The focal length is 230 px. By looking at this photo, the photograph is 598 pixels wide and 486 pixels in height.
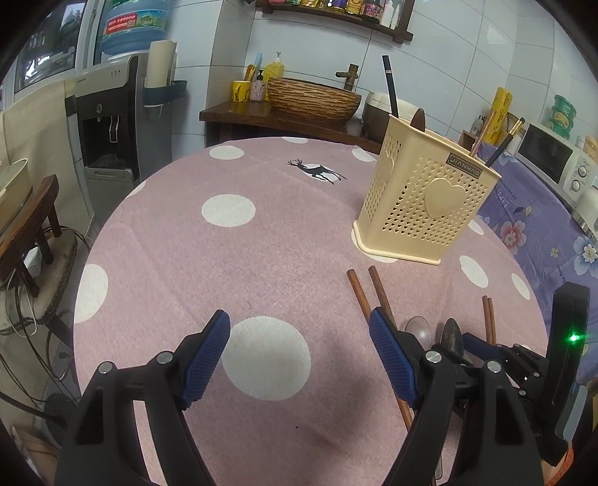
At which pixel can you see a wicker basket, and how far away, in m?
(314, 99), 0.653 m

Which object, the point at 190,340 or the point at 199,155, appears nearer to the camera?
the point at 190,340

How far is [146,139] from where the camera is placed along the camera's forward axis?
0.61 metres

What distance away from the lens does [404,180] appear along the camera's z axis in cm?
19.6

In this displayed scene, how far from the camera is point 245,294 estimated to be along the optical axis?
0.637 ft

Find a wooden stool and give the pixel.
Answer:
(30,221)

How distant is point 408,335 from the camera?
0.281 feet

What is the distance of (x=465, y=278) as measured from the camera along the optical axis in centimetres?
27.2

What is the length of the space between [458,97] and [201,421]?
5.039 feet

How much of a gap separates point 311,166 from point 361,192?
10.8 cm

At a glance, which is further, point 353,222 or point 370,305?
point 353,222

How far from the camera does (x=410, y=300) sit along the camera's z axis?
224mm

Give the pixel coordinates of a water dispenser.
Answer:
(112, 123)

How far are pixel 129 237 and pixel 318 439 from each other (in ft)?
0.88

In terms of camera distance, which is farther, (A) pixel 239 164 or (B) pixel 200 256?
(A) pixel 239 164

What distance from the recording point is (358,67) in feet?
2.77

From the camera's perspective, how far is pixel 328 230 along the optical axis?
0.28 metres

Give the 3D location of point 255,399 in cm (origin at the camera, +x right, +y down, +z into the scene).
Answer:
(-3.1, 10.2, 13.2)

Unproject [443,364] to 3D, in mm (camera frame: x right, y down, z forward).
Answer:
(52, 41, 63)

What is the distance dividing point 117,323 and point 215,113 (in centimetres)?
77.0
